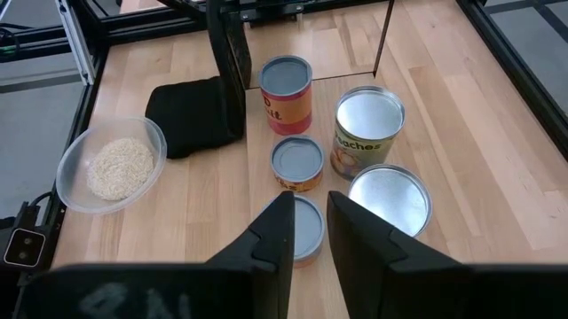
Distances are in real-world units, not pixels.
1. What distance is there between point <220, 120> and point <450, 113>?
Approx. 36.2cm
2. Depth comparison between point <113, 30> and point <214, 100>: which is farther?
Point <113, 30>
3. camera to point <220, 120> distance pls
Approx. 45.7cm
4. From where this photo was taken, how far away is point <342, 172>?
Approx. 34.2cm
5. Distance of point <210, 105> from camera < 100cm? Answer yes or no.
Yes
6. From where this photo was taken, how far away is point <450, 113>?
Approx. 44.5cm
